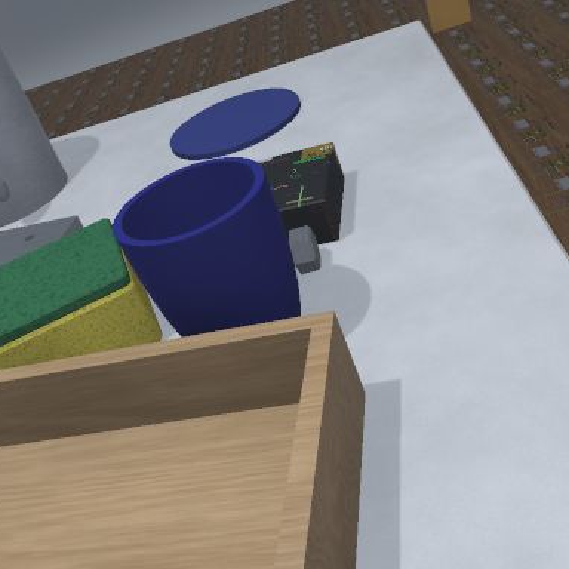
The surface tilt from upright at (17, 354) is 1°.
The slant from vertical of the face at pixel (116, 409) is 0°.
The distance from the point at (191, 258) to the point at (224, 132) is 0.273 m.
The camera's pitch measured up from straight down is 57°.
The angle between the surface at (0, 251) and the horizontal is 0°.
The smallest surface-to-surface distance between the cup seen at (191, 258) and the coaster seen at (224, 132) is 0.178 m.
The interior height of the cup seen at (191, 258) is 0.067 m.
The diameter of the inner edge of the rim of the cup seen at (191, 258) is 0.054 m.
